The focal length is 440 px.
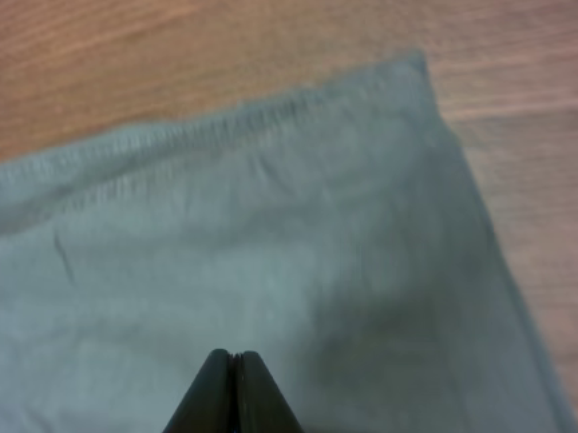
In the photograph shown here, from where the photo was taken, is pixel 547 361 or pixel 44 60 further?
pixel 44 60

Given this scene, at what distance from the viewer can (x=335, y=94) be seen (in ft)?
0.701

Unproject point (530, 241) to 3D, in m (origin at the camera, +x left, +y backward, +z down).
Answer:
(-0.096, -0.188, 0.010)

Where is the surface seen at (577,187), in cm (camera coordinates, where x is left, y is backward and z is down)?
(-11.4, -18.8, -1.2)

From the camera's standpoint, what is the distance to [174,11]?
240 millimetres

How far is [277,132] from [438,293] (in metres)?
0.103

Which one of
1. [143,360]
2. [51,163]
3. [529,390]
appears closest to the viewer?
[529,390]

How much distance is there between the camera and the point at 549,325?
0.182 meters

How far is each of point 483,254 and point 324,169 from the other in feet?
0.251

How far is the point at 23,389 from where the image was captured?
224 millimetres

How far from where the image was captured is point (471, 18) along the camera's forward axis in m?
0.206

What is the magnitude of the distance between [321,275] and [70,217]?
0.145 metres

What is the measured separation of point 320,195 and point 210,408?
0.492ft

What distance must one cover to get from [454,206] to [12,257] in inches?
9.42

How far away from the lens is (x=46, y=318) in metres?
0.228

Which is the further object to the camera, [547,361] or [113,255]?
[113,255]

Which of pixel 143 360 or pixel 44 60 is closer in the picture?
pixel 143 360

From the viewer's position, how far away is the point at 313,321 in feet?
0.655

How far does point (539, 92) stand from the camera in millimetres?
196

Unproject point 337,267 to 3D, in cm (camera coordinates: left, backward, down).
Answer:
(-2.1, -20.1, 2.3)

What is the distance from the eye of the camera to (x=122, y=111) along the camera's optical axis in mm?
237

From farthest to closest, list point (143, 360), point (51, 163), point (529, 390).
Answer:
point (51, 163)
point (143, 360)
point (529, 390)

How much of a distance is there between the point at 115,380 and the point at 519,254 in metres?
0.196
